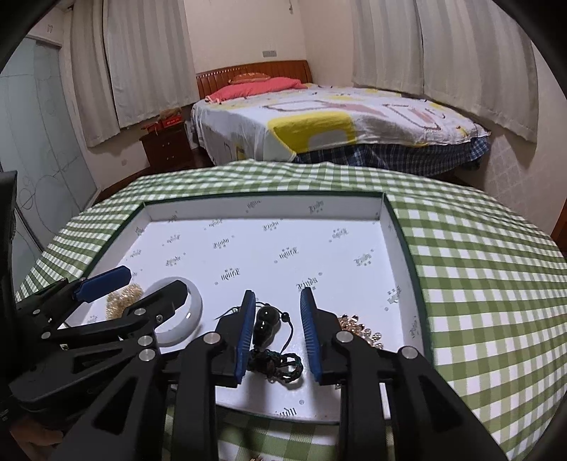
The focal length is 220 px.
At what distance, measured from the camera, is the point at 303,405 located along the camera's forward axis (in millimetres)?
110

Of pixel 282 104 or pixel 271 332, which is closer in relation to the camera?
pixel 271 332

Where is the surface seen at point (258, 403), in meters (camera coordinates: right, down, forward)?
(-0.012, 0.105, 0.114)

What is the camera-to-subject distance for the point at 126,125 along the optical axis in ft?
5.178

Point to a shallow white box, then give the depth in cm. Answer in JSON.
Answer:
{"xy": [269, 206], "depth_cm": 25.1}

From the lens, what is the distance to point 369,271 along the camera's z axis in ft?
0.600

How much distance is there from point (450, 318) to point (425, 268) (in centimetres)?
5.9

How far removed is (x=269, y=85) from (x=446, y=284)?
2148 mm

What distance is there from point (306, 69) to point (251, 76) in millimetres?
900

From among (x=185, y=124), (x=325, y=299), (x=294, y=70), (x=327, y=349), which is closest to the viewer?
(x=327, y=349)

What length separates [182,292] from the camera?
0.454ft

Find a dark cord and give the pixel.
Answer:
(266, 326)

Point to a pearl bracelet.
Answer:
[124,301]

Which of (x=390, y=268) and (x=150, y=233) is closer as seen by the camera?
(x=390, y=268)

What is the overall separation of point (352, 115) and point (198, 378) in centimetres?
57.6

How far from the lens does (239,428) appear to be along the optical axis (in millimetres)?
101

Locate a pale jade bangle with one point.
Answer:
(188,319)

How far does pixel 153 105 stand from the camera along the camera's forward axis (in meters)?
1.646

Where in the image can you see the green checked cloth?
[478, 266]

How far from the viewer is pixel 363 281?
17.6 centimetres

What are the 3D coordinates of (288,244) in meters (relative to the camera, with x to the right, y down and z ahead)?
(0.012, 0.001, 0.222)

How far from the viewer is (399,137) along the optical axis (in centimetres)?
52.9
